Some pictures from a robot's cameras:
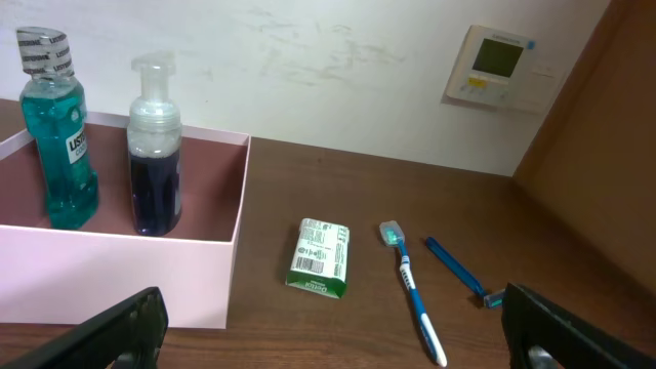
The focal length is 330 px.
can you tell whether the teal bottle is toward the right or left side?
Left.
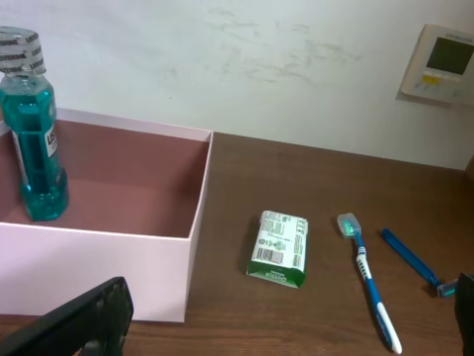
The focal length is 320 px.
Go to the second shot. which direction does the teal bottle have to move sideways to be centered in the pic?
Right.
